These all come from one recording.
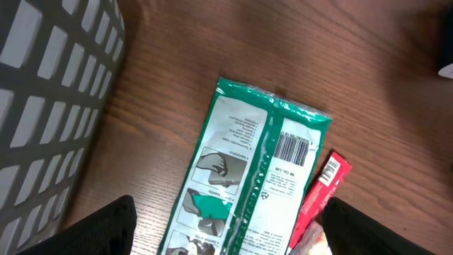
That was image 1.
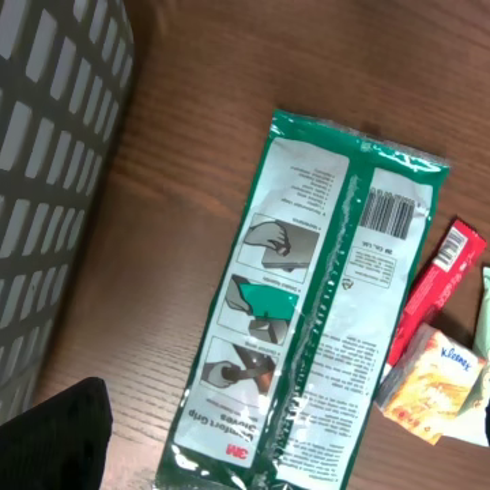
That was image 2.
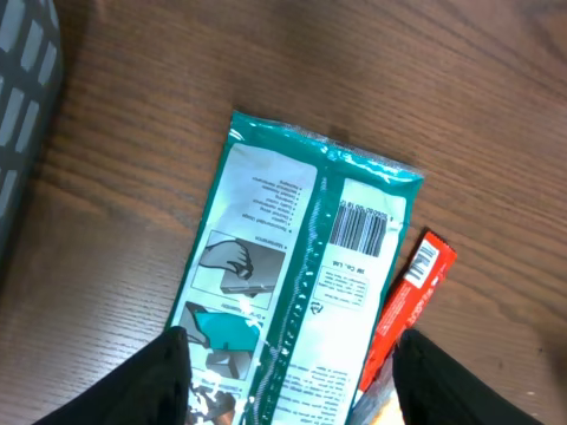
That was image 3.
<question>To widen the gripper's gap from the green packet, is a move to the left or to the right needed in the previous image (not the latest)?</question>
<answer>left</answer>
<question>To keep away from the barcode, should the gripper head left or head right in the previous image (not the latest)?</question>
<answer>left</answer>
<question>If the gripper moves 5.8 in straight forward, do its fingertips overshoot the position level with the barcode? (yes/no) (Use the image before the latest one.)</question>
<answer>no</answer>
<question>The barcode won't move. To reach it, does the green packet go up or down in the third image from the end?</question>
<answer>up</answer>
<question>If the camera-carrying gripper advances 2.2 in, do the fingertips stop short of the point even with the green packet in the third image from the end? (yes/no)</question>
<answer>yes</answer>
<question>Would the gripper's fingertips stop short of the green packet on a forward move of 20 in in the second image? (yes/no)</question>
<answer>no</answer>
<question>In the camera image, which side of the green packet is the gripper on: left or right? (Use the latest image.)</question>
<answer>left</answer>
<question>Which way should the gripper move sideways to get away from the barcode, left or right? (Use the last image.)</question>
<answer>left</answer>
